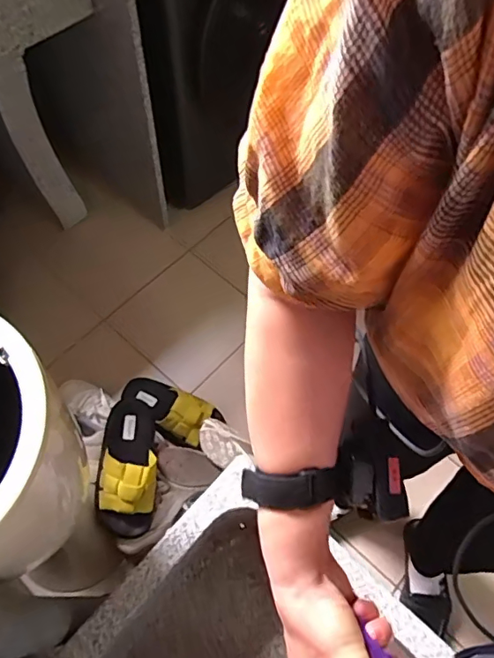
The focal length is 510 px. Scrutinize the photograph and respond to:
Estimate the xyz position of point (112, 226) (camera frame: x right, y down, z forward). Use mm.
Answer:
(-394, -301, 1481)

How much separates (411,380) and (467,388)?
0.235 feet

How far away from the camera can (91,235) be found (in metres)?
1.46

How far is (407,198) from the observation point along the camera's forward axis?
0.20 m

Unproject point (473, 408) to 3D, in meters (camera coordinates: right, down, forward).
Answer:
(0.096, 0.034, 0.216)

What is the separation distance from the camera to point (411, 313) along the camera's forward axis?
0.24m

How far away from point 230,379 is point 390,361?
0.99 metres

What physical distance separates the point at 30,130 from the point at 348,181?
131.7 centimetres

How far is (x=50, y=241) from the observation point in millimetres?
1431

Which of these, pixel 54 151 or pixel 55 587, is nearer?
pixel 55 587

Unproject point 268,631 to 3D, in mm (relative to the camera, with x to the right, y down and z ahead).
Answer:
(36, 502, 839)

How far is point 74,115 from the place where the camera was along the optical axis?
1270mm

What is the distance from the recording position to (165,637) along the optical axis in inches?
32.39

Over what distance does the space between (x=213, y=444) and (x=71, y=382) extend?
387 millimetres

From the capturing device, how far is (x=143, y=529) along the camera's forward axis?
3.294 feet

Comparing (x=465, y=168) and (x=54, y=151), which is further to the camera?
(x=54, y=151)

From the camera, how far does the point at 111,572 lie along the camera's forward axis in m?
1.05

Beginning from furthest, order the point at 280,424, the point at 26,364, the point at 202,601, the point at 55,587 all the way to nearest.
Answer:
the point at 55,587
the point at 202,601
the point at 26,364
the point at 280,424

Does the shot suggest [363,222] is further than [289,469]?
No

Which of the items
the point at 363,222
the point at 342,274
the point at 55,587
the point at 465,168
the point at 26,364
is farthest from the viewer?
the point at 55,587

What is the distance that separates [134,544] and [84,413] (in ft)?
1.03

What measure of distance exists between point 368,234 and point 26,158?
137.8 cm

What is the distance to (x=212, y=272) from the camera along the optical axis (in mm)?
1447
